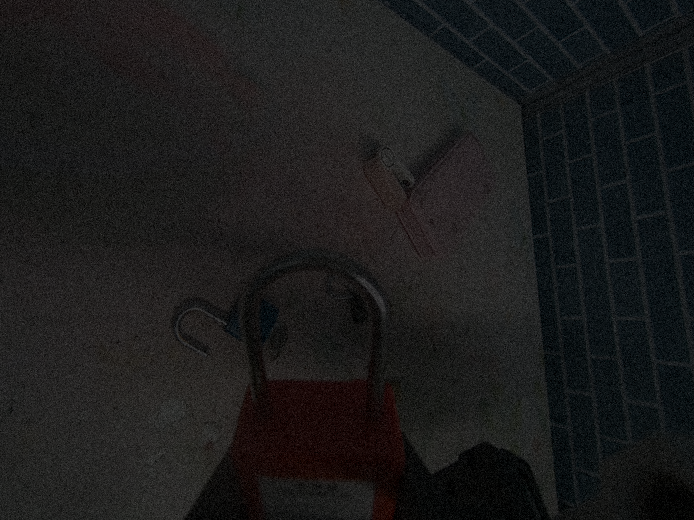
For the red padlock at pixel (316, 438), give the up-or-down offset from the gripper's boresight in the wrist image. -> up by 2cm
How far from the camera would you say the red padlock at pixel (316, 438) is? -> 7cm
